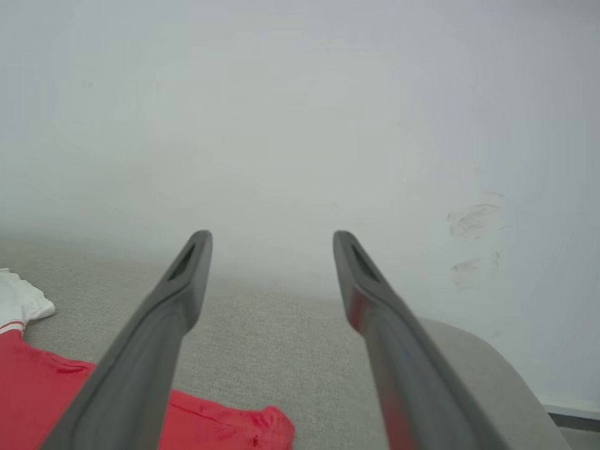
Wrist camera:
Operator: Check which of the spot at pixel x=547, y=52 and the spot at pixel x=476, y=314 is farther from the camera.
Robot: spot at pixel x=476, y=314
Operator: Which one is closer up, the spot at pixel x=199, y=371 or the pale wall at x=269, y=94?
Robot: spot at pixel x=199, y=371
Operator: Determine the distance from the spot at pixel x=557, y=187 to the pale wall at x=269, y=94. Use millimetres. Just the number.
Robot: 494
